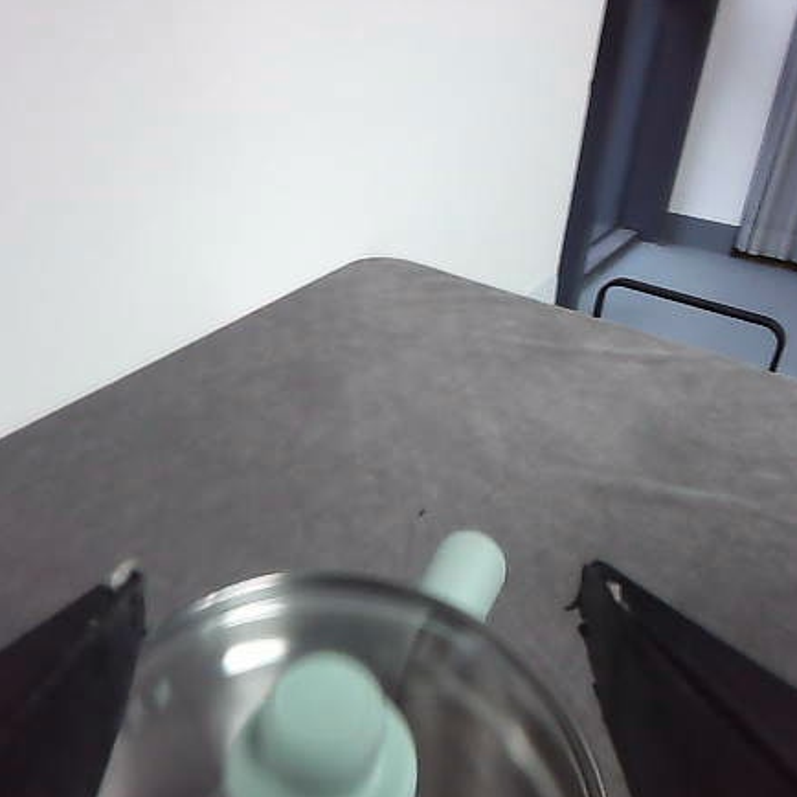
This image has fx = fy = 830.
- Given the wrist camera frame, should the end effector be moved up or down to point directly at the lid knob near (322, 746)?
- down
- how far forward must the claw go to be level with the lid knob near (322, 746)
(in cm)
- 5.1cm
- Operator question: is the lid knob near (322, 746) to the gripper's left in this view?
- yes
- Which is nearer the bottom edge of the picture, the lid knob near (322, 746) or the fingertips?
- the lid knob near (322, 746)
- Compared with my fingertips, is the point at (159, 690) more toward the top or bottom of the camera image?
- bottom
